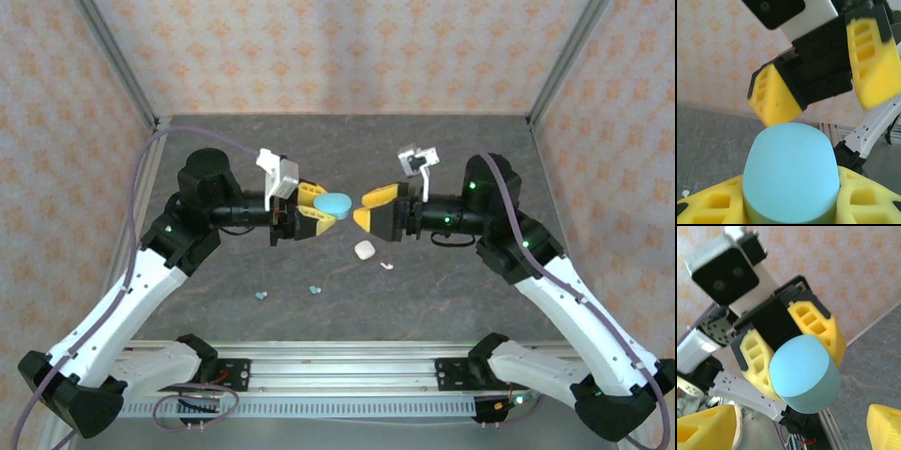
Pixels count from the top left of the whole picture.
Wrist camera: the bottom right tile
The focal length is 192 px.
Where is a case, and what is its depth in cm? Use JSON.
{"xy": [804, 373], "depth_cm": 11.2}
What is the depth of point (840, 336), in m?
0.145
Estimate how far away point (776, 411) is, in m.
0.481
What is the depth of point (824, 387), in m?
0.105
